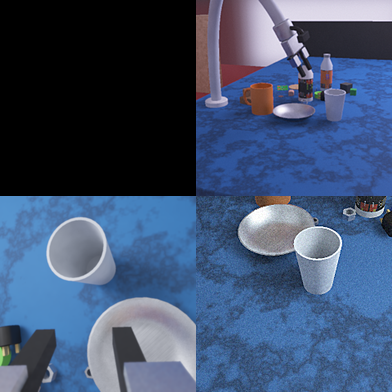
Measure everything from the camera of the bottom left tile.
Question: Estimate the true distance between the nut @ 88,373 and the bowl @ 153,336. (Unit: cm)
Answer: Around 11.6 cm, point to point.

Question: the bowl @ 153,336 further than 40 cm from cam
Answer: no

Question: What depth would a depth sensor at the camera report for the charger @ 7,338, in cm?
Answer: 29.4 cm, roughly.

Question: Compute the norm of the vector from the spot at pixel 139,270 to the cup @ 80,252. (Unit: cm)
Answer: About 9.3 cm apart.

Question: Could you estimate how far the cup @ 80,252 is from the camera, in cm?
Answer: Looks like 27.0 cm.

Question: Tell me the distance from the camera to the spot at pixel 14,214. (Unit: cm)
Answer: 36.8 cm from the camera.

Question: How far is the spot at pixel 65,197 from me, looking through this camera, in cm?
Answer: That's 33.3 cm.

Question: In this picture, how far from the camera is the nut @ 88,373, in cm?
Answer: It's 27.7 cm away.

